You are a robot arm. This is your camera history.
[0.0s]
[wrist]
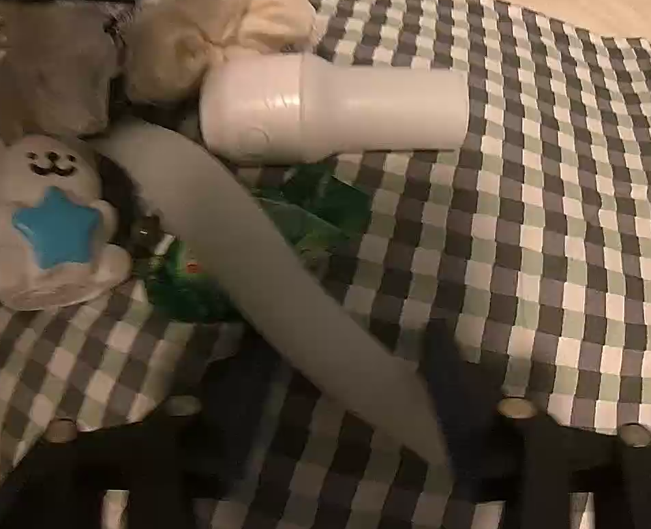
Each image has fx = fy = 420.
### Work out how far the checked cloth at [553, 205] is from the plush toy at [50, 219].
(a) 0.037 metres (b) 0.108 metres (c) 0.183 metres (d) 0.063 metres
c

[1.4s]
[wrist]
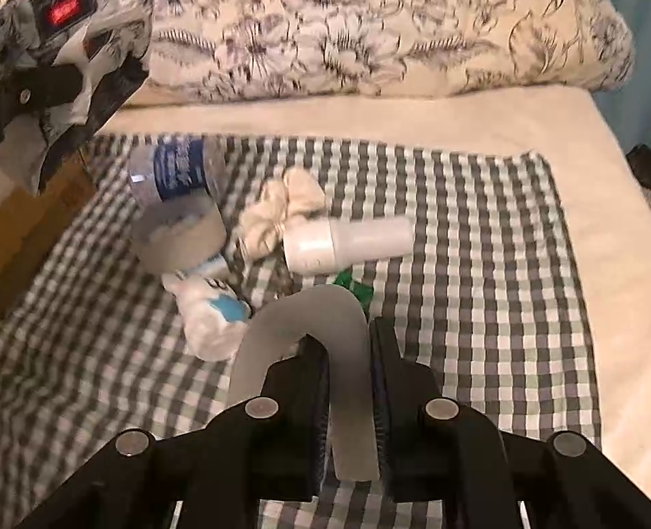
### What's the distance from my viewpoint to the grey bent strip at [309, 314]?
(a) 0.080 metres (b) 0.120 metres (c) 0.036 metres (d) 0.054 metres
b

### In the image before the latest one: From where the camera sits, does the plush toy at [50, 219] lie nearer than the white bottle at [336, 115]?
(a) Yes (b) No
a

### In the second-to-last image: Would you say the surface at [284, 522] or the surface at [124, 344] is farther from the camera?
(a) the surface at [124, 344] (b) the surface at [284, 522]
a

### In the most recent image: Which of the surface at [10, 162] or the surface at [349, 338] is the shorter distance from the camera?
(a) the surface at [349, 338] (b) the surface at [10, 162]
a

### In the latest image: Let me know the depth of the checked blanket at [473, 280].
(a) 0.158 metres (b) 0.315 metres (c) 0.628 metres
b

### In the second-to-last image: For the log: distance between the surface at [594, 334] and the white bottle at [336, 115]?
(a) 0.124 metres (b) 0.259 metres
a

